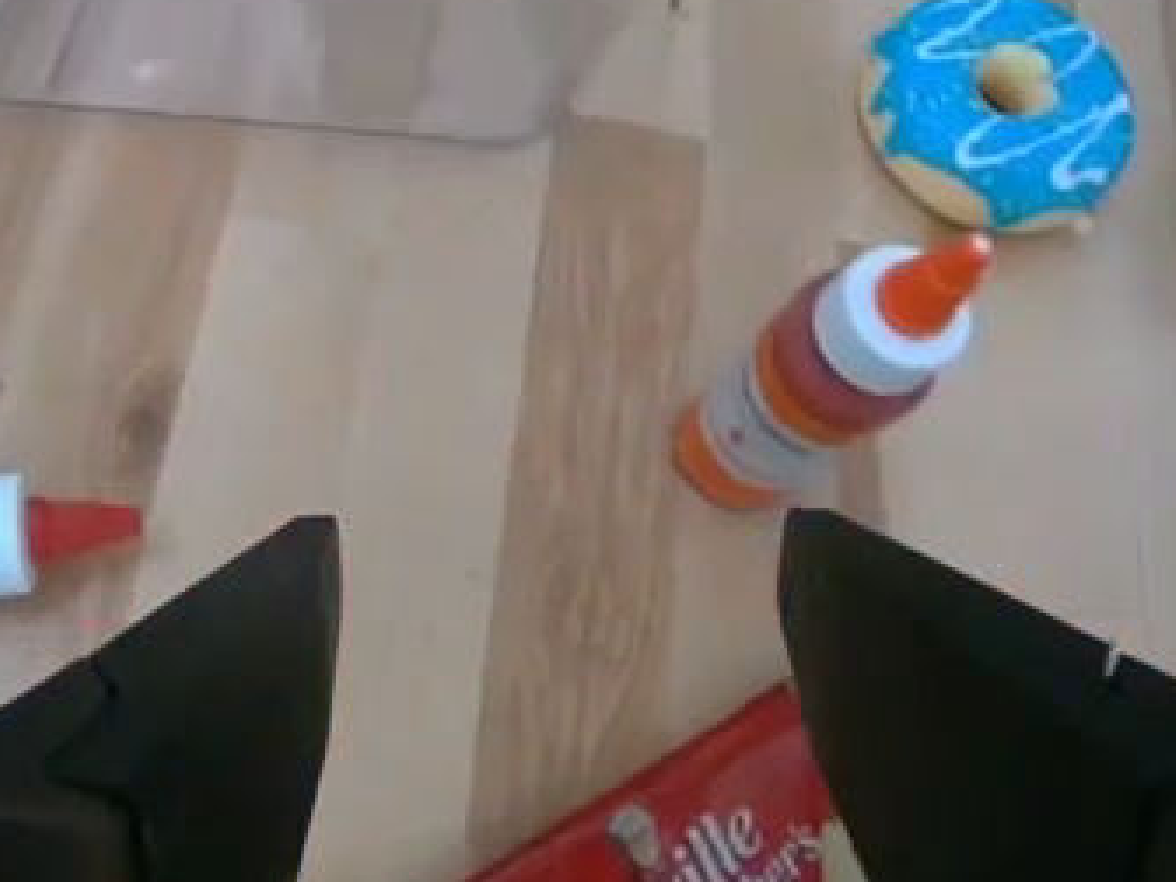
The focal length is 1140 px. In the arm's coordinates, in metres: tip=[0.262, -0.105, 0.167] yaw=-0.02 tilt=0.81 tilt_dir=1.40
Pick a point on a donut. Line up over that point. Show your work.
Donut: pixel (999, 106)
Where the gripper would land: (405, 768)
Offset right in the image: about 0.177 m
Offset up in the image: about 0.193 m
Image right, in the arm's axes = (cos(yaw), sin(yaw)) = (cos(-0.02), sin(-0.02)) = (1.000, -0.020)
Image up, in the arm's axes = (-sin(yaw), cos(yaw)) = (0.020, 1.000)
Move = offset right * image right + offset up * image up = 0.177 * (1.000, -0.020) + 0.193 * (0.020, 1.000) = (0.181, 0.189) m
New position = tip + move = (0.262, -0.105) + (0.181, 0.189) = (0.443, 0.084) m
Distance to move = sqrt(0.181^2 + 0.189^2) = 0.262 m
Lined up already (within 0.02 m)? 0.262 >= 0.02, so no
